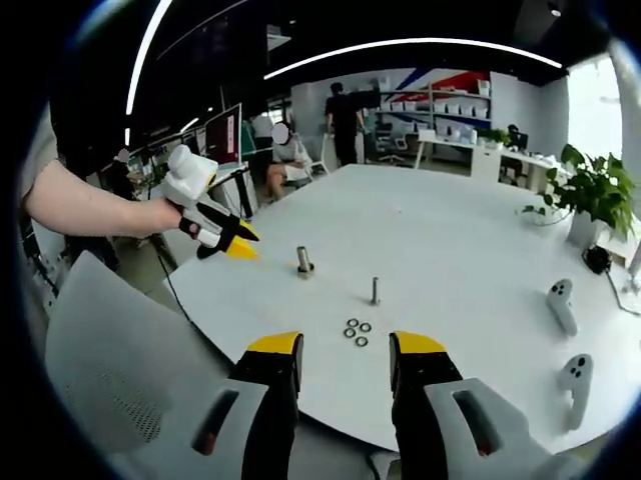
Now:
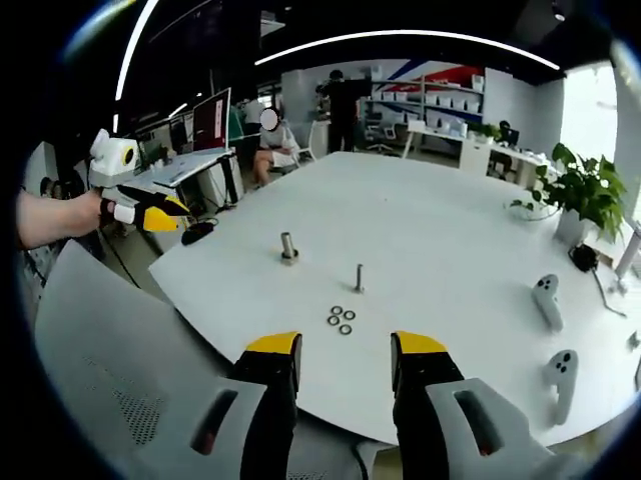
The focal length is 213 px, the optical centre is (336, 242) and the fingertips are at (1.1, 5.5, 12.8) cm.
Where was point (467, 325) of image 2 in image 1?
[479, 334]
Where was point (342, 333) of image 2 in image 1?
[358, 345]
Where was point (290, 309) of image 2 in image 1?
[306, 322]
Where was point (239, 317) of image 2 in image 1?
[256, 331]
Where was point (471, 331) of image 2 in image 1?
[483, 340]
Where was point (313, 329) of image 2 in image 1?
[329, 341]
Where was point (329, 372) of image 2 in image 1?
[343, 383]
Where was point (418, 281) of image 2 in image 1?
[432, 291]
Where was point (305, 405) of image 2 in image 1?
[317, 414]
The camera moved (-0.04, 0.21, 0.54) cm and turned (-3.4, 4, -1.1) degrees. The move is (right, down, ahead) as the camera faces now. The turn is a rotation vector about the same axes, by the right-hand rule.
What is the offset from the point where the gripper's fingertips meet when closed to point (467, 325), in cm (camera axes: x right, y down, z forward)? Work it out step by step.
In image 1: (479, 334)
Lens distortion: too large to triangulate
Depth ≈ 26.8 cm
Right of the camera ≈ 20.4 cm
Down from the camera ≈ 13.1 cm
Offset = (right, down, depth) − fingertips = (20.4, 13.1, 26.8) − (1.1, 5.5, 12.8) = (19.3, 7.6, 14.0) cm
Between the fingers? no
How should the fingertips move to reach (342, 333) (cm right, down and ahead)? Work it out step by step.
In image 1: (358, 345)
Lens distortion: small
Without the rotation = (358, 345) rotated by (3.4, -4, 1.1) degrees = (341, 330)
Disparity in y = 330 − 333 = -3 px, too small to triangulate
Depth ≈ 28.2 cm
Right of the camera ≈ 0.8 cm
Down from the camera ≈ 13.0 cm
Offset = (right, down, depth) − fingertips = (0.8, 13.0, 28.2) − (1.1, 5.5, 12.8) = (-0.3, 7.5, 15.4) cm
Between the fingers? no
